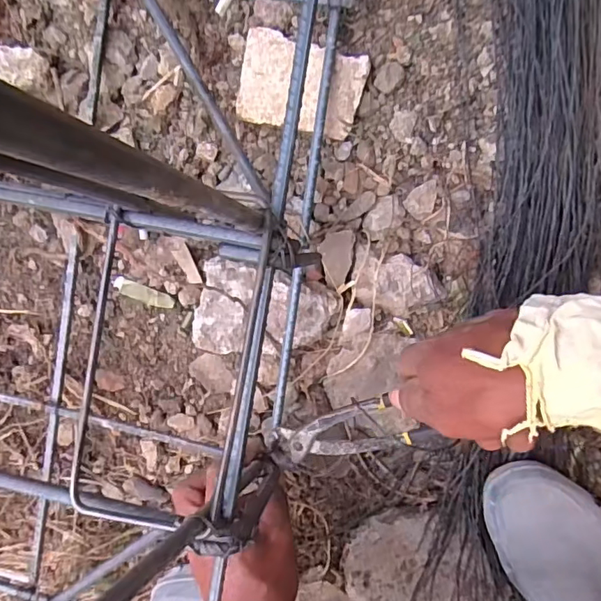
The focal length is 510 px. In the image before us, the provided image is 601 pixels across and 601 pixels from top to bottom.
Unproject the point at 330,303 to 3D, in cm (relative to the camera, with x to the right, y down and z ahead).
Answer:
(2.7, 0.3, 46.0)

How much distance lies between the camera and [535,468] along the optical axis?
0.456 metres

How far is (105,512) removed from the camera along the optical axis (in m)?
0.303

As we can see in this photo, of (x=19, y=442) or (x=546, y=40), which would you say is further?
(x=19, y=442)

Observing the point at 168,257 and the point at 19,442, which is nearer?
the point at 168,257

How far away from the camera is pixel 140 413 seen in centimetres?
50.3

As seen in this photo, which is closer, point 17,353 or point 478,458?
point 478,458

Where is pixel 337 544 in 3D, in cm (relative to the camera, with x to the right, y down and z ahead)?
(3.6, 24.0, 50.3)

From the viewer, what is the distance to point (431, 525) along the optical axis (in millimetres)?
473

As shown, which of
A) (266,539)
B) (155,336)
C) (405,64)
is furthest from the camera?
(155,336)

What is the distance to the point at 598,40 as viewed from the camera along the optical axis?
1.329ft

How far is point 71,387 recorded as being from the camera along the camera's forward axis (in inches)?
20.19

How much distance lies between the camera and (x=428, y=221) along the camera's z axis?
461 mm

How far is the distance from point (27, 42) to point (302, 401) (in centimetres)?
43.2

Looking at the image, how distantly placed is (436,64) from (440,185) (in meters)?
0.102

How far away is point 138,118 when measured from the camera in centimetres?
47.5

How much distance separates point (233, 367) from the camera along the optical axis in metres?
0.498

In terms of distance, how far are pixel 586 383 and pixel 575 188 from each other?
0.818 ft

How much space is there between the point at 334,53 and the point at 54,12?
0.271m

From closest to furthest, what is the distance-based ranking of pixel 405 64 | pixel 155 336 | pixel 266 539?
pixel 266 539 < pixel 405 64 < pixel 155 336

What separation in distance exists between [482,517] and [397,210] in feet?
0.976

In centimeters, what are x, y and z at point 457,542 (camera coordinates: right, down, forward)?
(14.5, 22.5, 47.6)

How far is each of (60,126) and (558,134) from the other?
0.417 meters
